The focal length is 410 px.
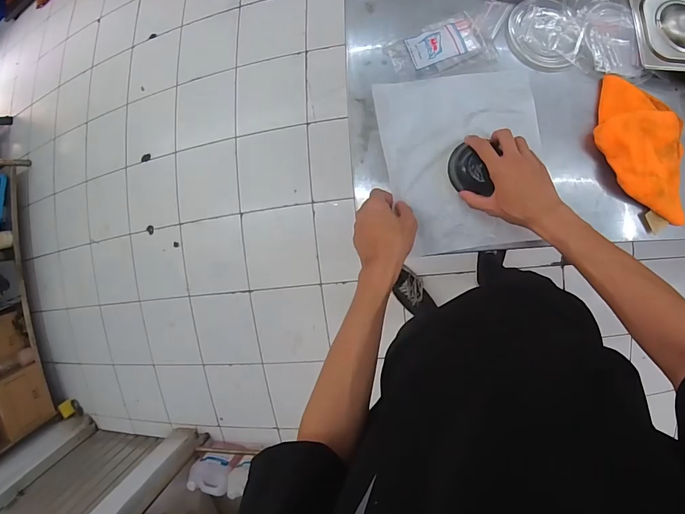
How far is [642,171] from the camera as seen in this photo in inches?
19.07

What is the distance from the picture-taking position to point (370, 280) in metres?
0.51

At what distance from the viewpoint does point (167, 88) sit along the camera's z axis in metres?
1.65

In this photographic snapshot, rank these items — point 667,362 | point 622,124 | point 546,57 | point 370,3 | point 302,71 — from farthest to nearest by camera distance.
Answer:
point 302,71
point 370,3
point 546,57
point 622,124
point 667,362

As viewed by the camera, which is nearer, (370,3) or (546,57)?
(546,57)

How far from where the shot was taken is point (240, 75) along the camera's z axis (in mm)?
1559

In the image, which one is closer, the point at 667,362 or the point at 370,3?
the point at 667,362

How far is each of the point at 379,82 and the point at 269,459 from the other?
532 millimetres

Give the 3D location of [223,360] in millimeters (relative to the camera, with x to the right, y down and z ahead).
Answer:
(-528, 427, 1693)

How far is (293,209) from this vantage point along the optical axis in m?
1.56

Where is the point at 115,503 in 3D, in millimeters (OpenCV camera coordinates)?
(-885, 829, 1123)

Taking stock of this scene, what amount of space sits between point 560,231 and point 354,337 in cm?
28.3

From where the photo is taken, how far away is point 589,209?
1.829 feet

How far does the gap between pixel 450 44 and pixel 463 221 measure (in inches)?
10.92

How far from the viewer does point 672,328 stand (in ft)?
1.05

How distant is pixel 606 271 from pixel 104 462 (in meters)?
2.19

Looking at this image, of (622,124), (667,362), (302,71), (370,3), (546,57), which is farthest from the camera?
(302,71)

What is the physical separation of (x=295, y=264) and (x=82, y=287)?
4.190ft

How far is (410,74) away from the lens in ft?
1.89

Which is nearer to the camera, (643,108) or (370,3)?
(643,108)

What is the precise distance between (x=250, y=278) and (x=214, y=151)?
21.46 inches

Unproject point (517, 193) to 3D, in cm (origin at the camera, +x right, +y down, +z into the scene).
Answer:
(22.2, -8.5, 49.1)

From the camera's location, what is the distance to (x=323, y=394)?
17.85 inches
